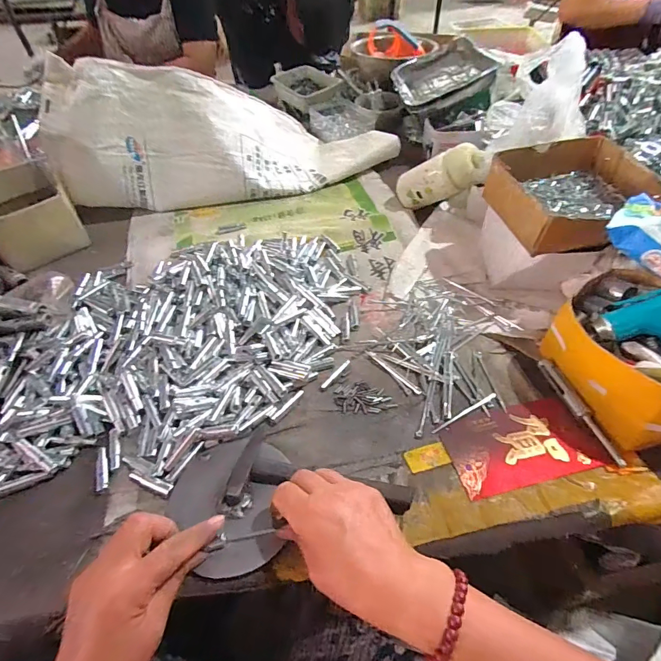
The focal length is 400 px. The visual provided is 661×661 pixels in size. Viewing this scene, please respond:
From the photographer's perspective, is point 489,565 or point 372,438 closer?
point 372,438

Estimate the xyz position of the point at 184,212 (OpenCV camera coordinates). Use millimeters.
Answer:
(-273, -221, 752)

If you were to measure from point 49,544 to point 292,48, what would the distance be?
167.2 centimetres

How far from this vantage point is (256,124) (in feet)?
2.54

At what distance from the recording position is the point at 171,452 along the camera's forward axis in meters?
0.43

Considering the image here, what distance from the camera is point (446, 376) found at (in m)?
0.48

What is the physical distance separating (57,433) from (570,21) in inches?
73.36

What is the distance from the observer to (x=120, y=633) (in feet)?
0.95

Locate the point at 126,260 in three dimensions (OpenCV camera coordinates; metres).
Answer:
(-0.336, -0.116, 0.664)

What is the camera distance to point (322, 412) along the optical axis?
0.47m

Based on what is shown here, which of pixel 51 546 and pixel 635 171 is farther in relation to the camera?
pixel 635 171

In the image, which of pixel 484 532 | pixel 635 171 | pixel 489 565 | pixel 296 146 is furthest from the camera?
pixel 296 146

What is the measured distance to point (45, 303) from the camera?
0.58 metres

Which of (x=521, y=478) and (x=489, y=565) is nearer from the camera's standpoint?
(x=521, y=478)

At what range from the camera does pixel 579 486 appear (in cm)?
39.6

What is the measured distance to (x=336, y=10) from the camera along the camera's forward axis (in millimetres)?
1303

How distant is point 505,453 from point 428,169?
46.2 centimetres

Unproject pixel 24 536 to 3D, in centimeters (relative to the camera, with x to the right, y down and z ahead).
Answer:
(-30.4, 20.5, 40.0)

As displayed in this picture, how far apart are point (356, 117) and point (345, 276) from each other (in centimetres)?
58.5

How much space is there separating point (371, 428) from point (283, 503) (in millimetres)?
152

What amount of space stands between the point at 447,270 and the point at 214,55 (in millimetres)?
1281

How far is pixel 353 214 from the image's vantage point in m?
0.73

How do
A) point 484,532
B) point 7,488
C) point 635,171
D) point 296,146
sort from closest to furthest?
1. point 484,532
2. point 7,488
3. point 635,171
4. point 296,146
